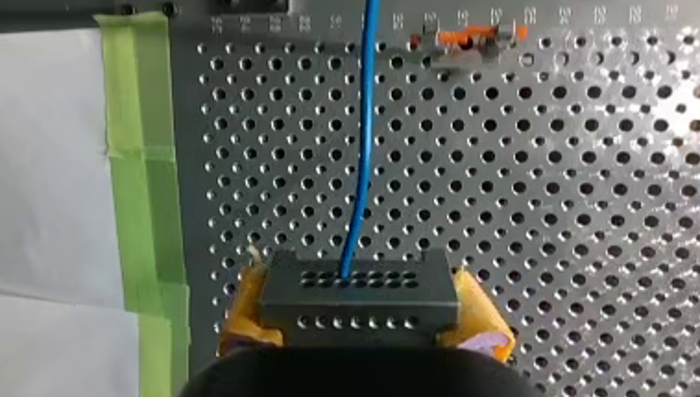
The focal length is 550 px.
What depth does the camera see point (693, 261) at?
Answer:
34.8 centimetres, roughly.
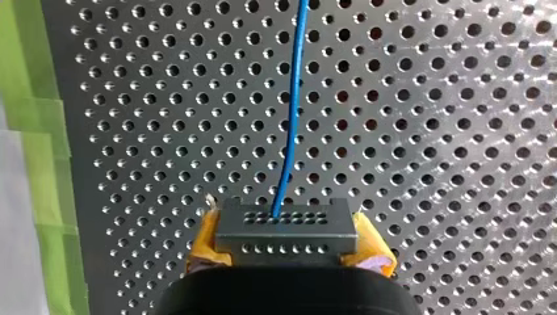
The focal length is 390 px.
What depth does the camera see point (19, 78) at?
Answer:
30.3 centimetres, roughly.
